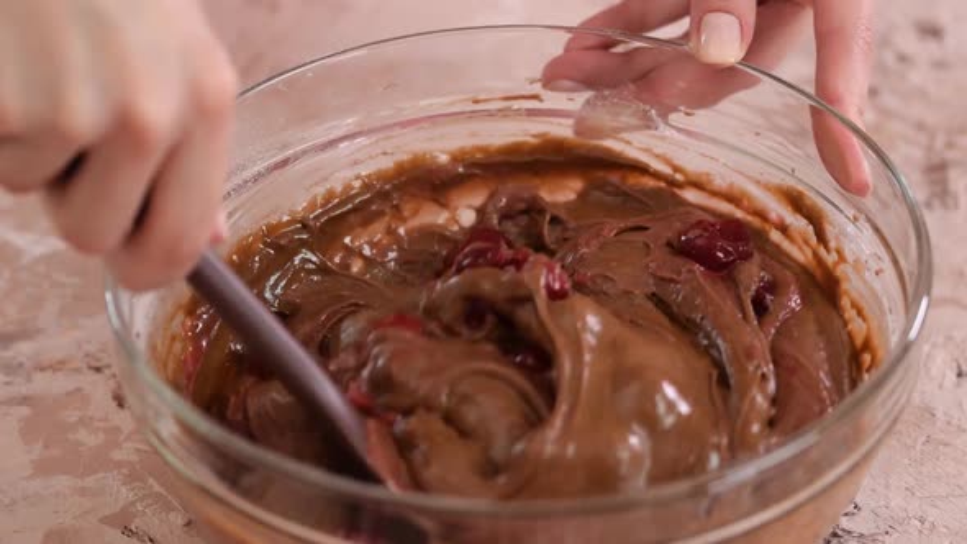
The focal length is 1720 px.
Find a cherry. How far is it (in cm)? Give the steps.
Pixel: (487, 251)
Edges: (446, 259), (530, 251)
Apparent span = sqrt((530 - 446)**2 + (259 - 251)**2) = 84 px
Physical span ~ 2.5 cm
Depth = focal length * physical span / apparent span = 1720 * 2.5 / 84 = 51.2 cm
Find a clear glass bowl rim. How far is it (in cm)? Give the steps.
Pixel: (584, 503)
Edges: (151, 392), (931, 281)
Apparent span = sqrt((931 - 151)**2 + (392 - 281)**2) = 788 px
Physical span ~ 18.8 cm
Depth = focal length * physical span / apparent span = 1720 * 18.8 / 788 = 41.0 cm
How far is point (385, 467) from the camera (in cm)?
44.1
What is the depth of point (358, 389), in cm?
46.5
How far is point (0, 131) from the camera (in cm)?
36.5
